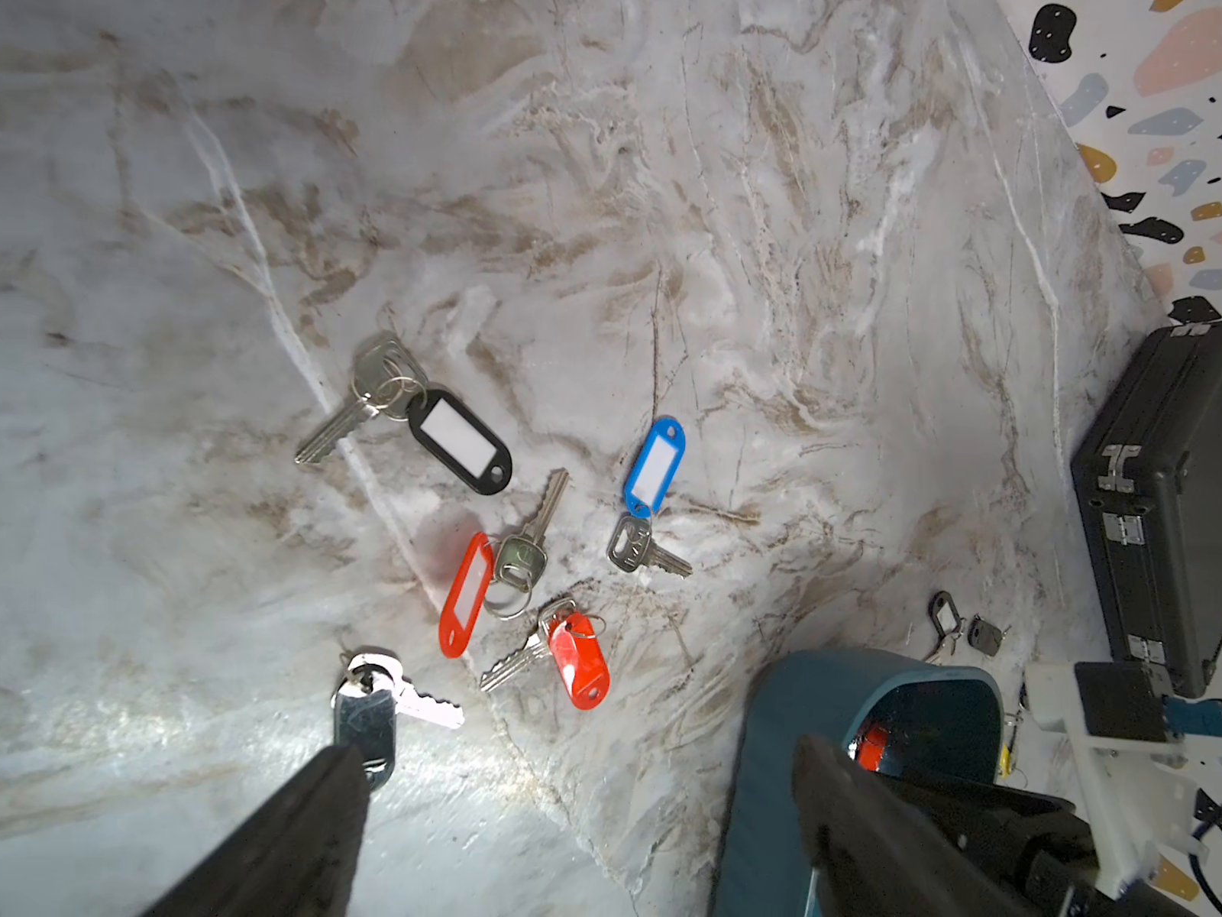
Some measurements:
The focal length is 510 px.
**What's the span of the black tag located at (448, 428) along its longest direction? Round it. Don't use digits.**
Five centimetres.

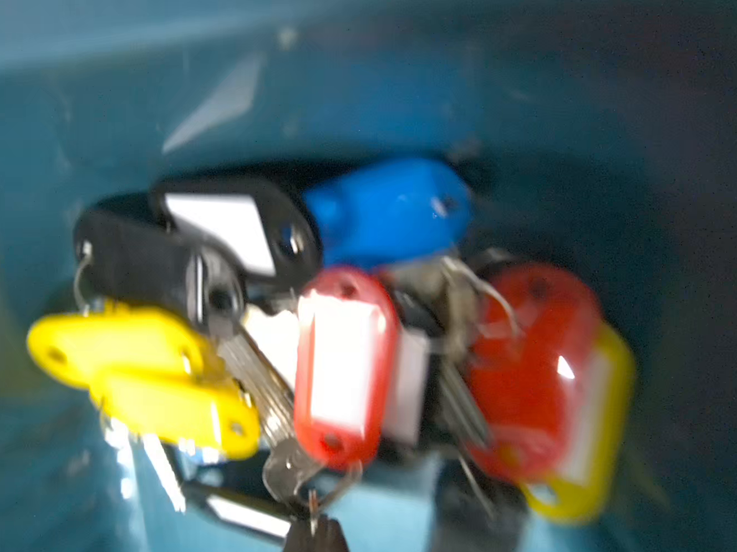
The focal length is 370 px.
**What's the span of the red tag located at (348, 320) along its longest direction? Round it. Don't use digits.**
Five centimetres.

